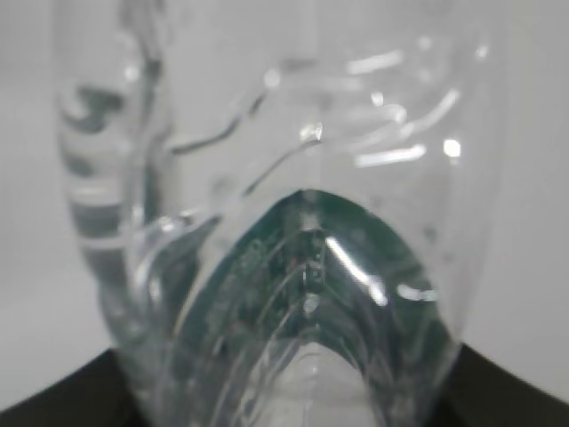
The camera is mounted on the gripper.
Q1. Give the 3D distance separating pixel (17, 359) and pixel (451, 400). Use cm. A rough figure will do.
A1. A string stretched from pixel (17, 359) to pixel (451, 400) would measure 34 cm.

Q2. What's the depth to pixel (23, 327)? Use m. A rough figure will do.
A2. The z-distance from the camera to pixel (23, 327) is 0.31 m.

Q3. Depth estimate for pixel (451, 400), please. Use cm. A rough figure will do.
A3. In camera coordinates, pixel (451, 400) has a depth of 6 cm.

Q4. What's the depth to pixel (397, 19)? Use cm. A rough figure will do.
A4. From where the picture was taken, pixel (397, 19) is about 34 cm away.

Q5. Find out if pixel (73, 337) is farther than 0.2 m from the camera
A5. yes

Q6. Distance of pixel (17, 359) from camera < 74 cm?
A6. yes

